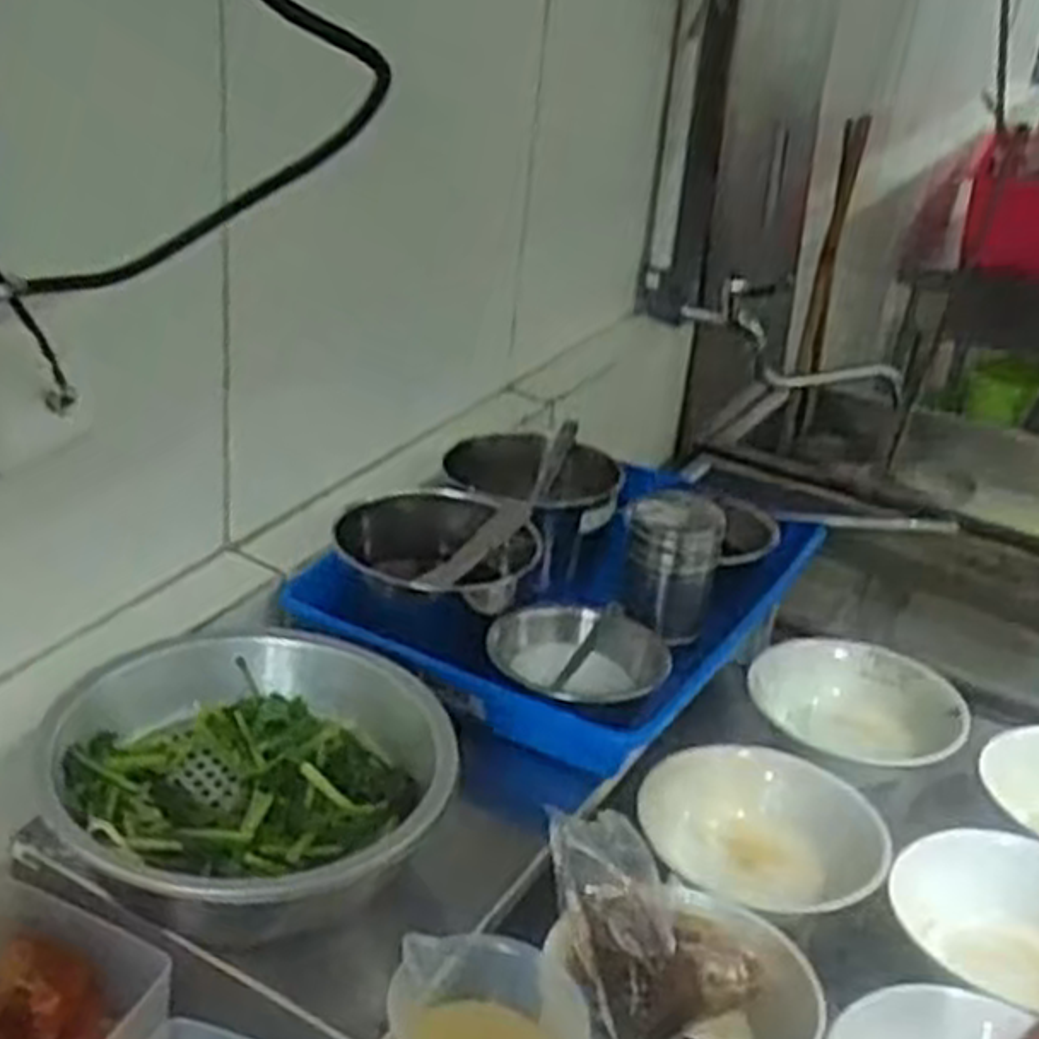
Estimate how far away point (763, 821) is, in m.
0.85
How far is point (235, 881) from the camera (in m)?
0.67
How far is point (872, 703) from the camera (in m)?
0.99
